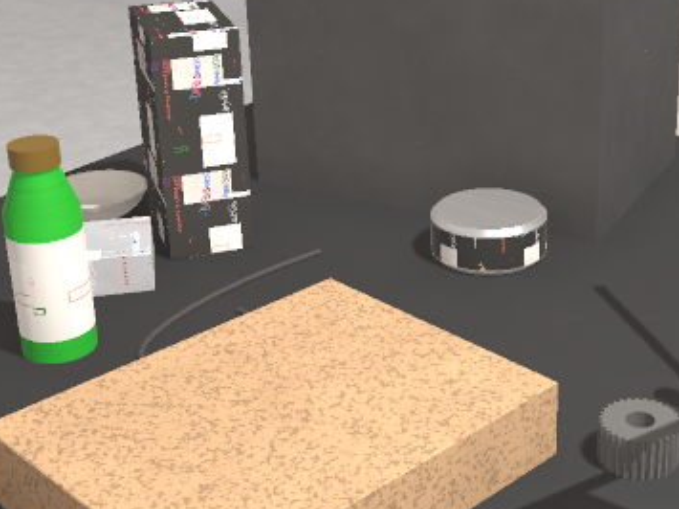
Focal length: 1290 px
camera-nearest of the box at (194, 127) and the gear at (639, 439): The gear
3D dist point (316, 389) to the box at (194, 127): 0.294 m
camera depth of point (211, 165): 0.936 m
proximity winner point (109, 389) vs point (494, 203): Point (109, 389)
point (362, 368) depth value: 0.710 m
